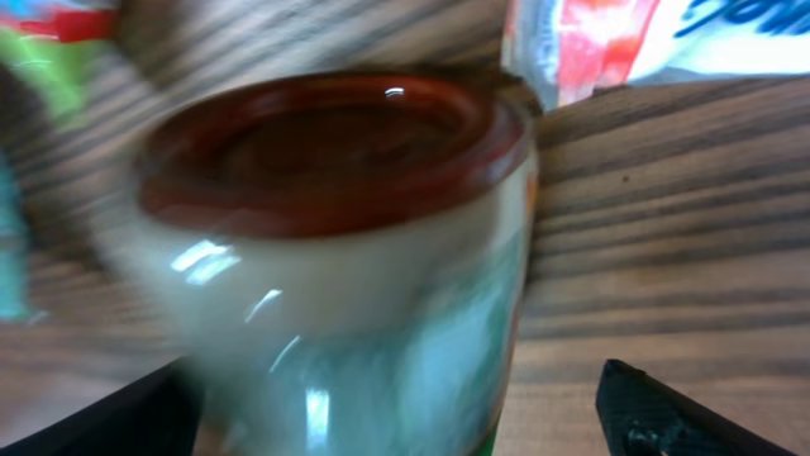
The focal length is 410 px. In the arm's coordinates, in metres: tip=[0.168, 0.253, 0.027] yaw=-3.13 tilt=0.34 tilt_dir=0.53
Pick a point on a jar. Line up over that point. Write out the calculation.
Jar: at (344, 365)
Spot straight below the gripper: (402, 372)
Error right in the picture ≈ -0.013 m
Error up in the picture ≈ 0.002 m
Picture right, in the arm's axes = (cos(yaw), sin(yaw)) = (cos(-3.13), sin(-3.13)) = (-1.000, -0.012)
Picture up, in the arm's axes = (-sin(yaw), cos(yaw)) = (0.012, -1.000)
Move = error right * picture right + error up * picture up = -0.013 * (-1.000, -0.012) + 0.002 * (0.012, -1.000) = (0.013, -0.002) m
New position = tip + move = (0.168, 0.253) + (0.013, -0.002) = (0.181, 0.251) m
Length of the move = sqrt(0.013^2 + (-0.002)^2) = 0.013 m
Lined up already (within 0.02 m)? 0.013 < 0.02, so yes
